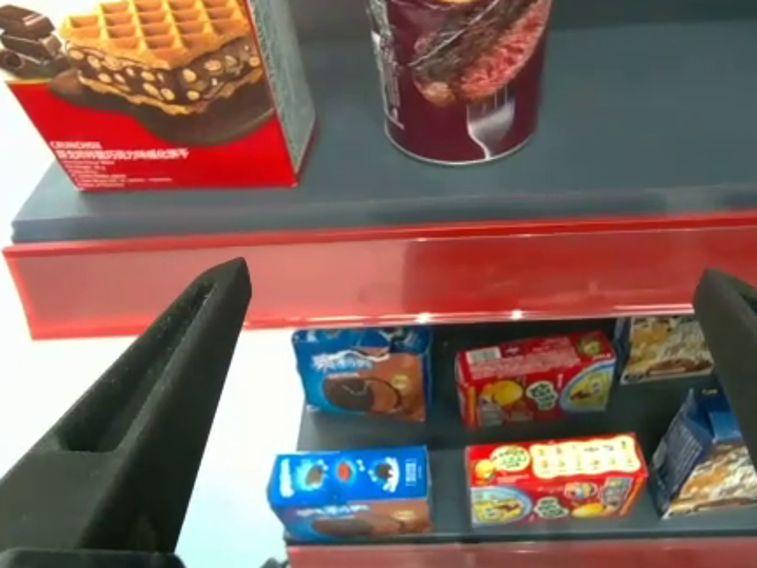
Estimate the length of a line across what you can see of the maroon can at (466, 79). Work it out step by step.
Physical size: about 6.3 cm
Edge pixels: (380, 79), (541, 79)
Size in the image = 541 - 380 = 161 px
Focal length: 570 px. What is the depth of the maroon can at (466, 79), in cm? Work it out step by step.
Depth = focal length * physical size / size in the image = 570 * 6.3 / 161 = 22.3 cm
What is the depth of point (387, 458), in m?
0.507
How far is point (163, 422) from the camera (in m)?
0.087
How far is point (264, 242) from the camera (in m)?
0.222
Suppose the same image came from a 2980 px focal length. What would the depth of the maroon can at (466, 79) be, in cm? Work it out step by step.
Depth = focal length * physical size / size in the image = 2980 * 6.3 / 161 = 116.6 cm
